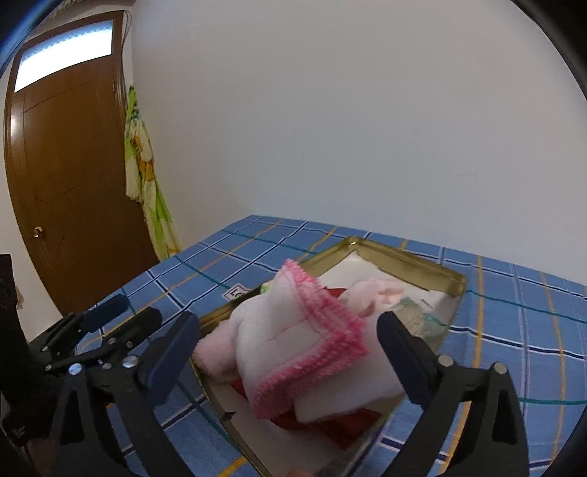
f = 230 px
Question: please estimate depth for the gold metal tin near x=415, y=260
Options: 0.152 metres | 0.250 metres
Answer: 0.250 metres

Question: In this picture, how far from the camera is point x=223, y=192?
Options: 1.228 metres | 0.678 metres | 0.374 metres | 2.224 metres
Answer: 0.678 metres

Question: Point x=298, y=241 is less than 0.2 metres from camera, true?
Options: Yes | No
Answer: No

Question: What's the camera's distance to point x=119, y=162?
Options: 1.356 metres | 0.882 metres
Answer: 0.882 metres

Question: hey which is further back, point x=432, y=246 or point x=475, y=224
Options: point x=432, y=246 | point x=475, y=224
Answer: point x=432, y=246

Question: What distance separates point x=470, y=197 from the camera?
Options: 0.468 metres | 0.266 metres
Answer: 0.266 metres

